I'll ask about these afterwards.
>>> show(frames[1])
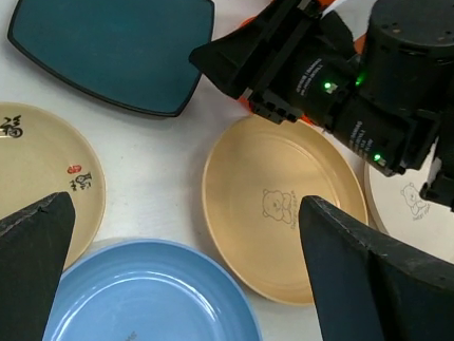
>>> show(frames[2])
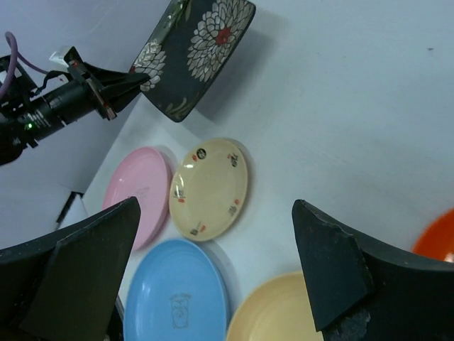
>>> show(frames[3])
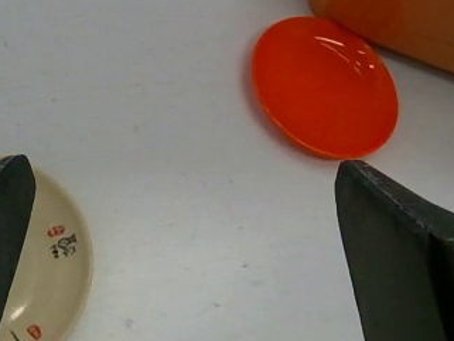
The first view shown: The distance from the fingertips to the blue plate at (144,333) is 227 millimeters.
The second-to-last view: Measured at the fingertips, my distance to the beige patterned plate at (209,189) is 266 millimeters.
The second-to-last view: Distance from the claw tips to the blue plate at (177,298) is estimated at 296 millimeters.
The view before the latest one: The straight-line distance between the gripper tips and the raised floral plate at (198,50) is 339 millimeters.
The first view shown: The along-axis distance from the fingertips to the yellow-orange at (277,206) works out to 153 millimeters.
